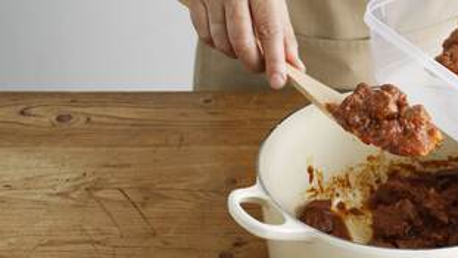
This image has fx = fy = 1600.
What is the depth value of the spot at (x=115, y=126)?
62.3 in
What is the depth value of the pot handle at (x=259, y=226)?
48.8 in
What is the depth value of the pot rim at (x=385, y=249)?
47.6 in
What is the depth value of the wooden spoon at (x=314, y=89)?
53.6 in
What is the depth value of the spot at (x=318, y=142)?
57.3 in
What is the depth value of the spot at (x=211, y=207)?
57.1 in
